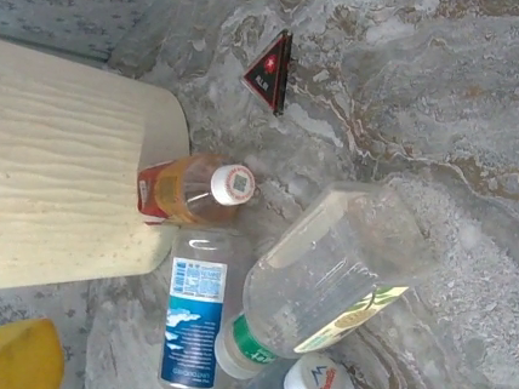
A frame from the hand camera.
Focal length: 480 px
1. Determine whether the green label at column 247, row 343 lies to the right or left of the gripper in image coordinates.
Left.
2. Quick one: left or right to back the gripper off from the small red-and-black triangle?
Right.
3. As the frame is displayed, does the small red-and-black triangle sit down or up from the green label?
Up.
